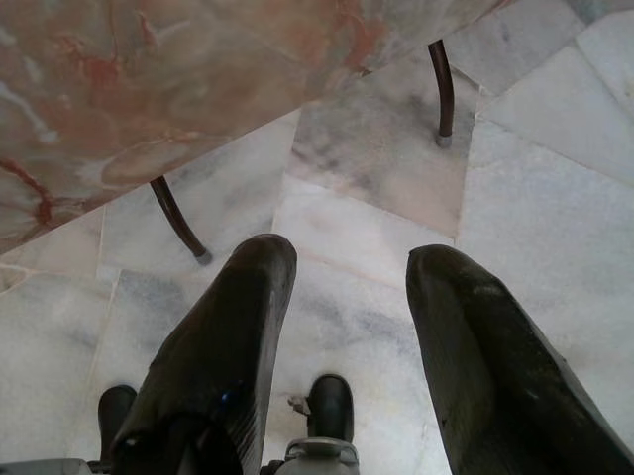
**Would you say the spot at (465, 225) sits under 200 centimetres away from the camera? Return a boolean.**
true

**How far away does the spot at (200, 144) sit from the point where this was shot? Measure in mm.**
The spot at (200, 144) sits about 463 millimetres away.

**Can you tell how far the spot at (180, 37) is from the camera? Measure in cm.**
Roughly 32.4 centimetres.

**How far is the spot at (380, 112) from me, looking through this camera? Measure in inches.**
The depth is 29.0 inches.

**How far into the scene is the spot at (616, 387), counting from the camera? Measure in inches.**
24.5 inches or so.

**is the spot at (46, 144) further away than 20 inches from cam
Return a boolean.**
false

